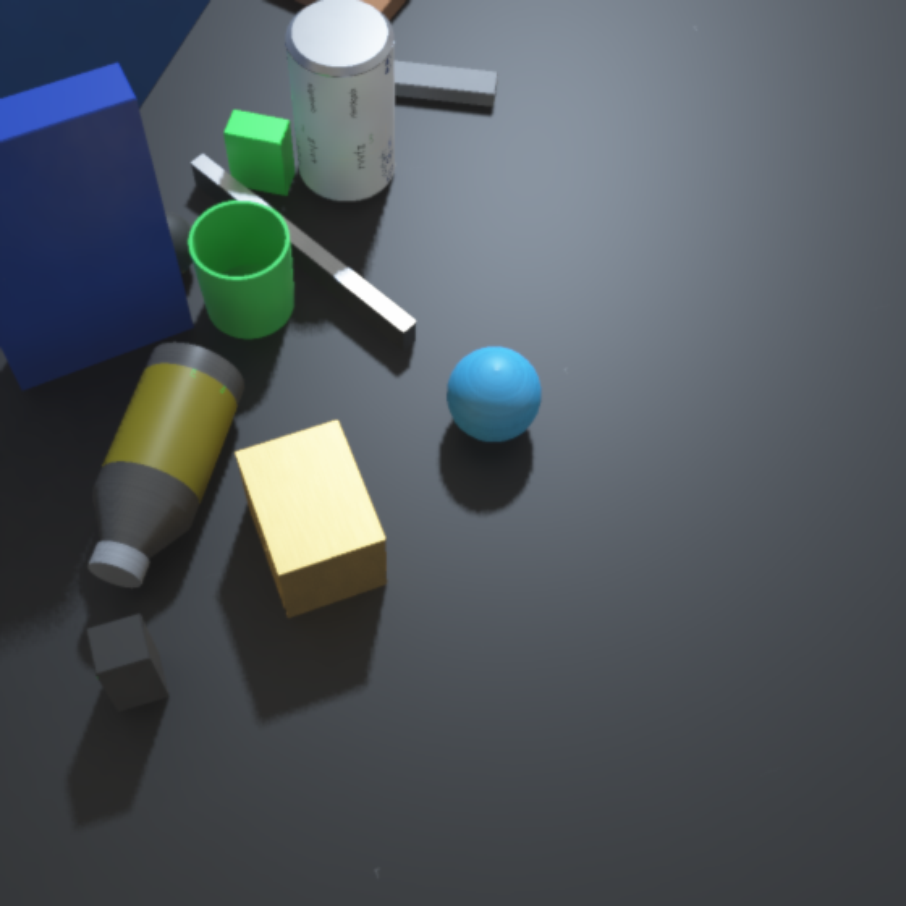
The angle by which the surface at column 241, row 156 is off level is 90 deg.
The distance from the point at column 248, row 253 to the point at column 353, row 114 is 0.11 m.
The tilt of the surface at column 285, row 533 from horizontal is 0 deg.
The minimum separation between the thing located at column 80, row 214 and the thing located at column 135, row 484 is 0.03 m.
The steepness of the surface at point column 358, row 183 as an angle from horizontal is 90 deg.
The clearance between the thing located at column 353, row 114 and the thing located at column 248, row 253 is 0.07 m.
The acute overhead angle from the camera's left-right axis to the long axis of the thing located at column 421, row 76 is 7 deg.
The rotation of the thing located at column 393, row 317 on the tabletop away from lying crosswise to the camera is 43 deg.
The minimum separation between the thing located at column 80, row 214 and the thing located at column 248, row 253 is 0.01 m.
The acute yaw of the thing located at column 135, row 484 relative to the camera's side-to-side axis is 76 deg.
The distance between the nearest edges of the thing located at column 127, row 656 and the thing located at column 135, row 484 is 0.03 m.
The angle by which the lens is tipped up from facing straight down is 29 deg.
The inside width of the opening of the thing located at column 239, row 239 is 0.06 m.
